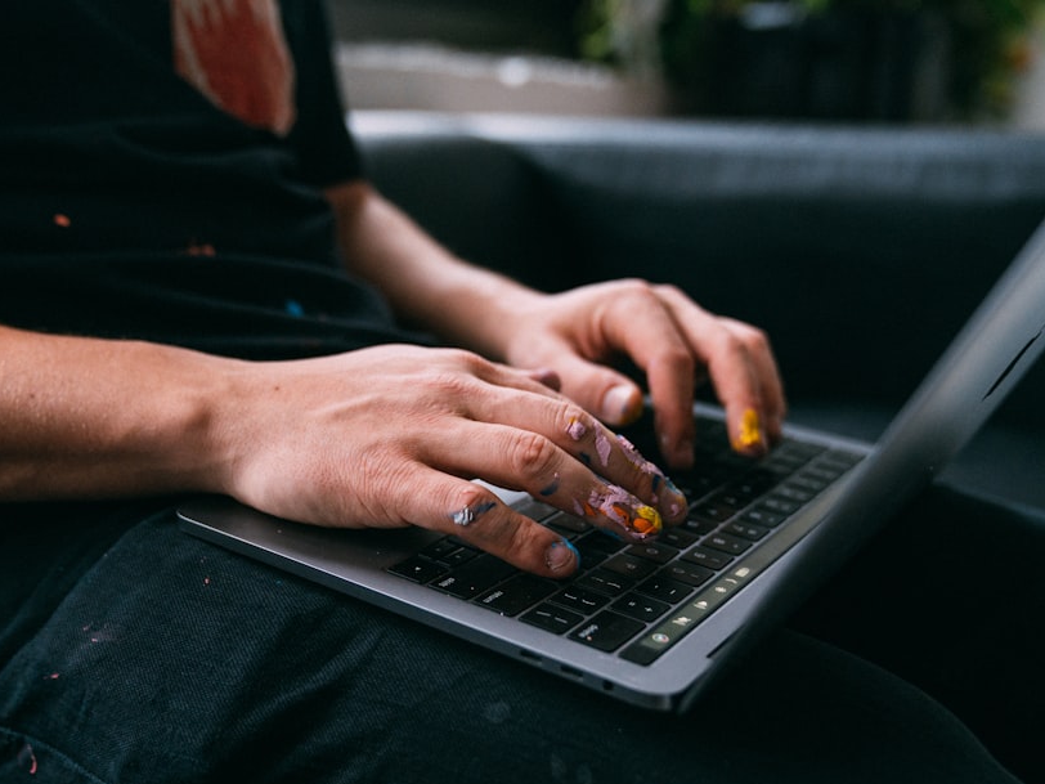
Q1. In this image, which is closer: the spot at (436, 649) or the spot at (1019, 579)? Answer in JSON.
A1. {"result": "spot at (436, 649)"}

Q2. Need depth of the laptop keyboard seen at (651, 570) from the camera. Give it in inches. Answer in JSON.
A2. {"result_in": 24.1}

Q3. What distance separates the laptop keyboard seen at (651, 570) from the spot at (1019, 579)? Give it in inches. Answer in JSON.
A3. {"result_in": 8.0}

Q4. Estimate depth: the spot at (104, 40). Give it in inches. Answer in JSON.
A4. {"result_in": 28.6}

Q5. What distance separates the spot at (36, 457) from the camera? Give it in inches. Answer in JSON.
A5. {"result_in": 25.2}

